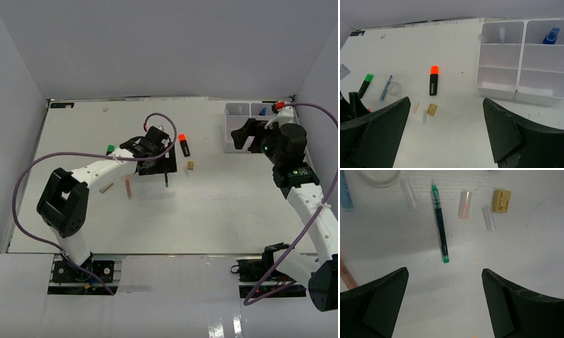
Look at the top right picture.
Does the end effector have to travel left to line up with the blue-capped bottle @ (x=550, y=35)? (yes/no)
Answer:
No.
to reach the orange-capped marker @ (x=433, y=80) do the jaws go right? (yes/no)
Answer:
No.
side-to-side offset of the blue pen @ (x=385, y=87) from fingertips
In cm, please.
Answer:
Left 24.7 cm.
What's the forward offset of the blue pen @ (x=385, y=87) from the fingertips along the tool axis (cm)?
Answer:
23.8 cm.
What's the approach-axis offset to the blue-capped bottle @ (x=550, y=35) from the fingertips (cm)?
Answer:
18.0 cm.
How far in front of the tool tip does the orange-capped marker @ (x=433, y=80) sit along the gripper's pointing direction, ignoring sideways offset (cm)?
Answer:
21.9 cm.
